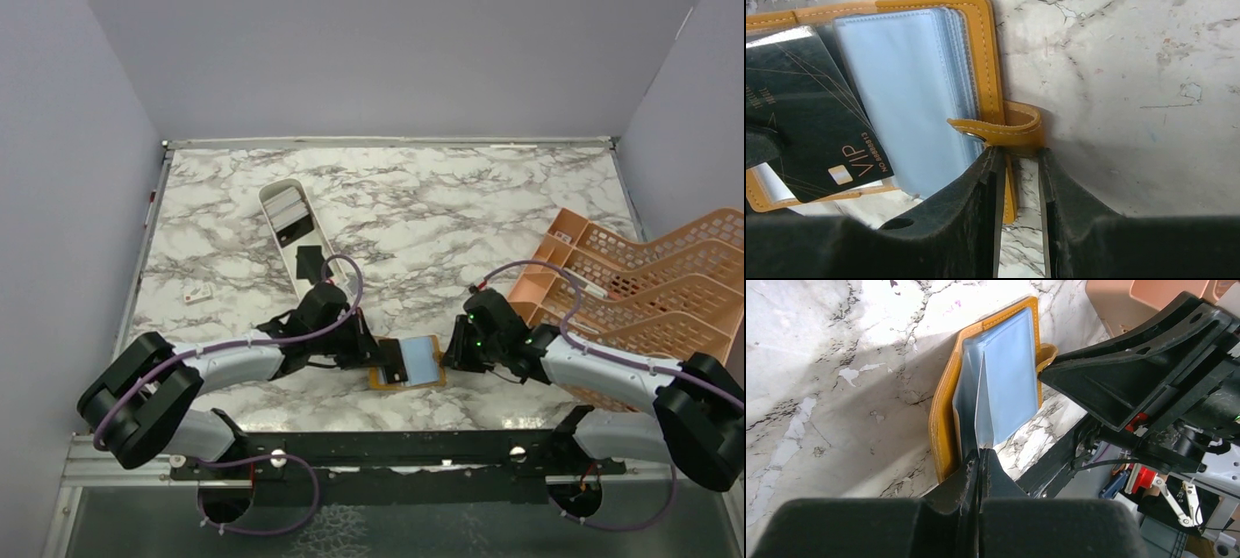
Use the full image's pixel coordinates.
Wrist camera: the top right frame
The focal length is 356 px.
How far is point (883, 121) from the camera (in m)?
0.167
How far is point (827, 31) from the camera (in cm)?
15.4
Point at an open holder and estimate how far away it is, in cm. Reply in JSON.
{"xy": [988, 51], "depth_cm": 13.5}
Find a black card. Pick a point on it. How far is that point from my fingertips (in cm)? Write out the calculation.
Where the fingertips would meet: pixel (1020, 156), depth ≈ 14.9 cm
Black card: pixel (806, 117), depth ≈ 16.5 cm
Forward = object depth − fingertip depth = 16.5 − 14.9 = 1.6 cm
Right of the fingertips ≈ -10.1 cm
Down from the fingertips ≈ -1.6 cm
Distance = √(forward² + right² + down²) = √(1.6² + (-10.1)² + (-1.6)²) = 10.4 cm
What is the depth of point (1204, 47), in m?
0.108
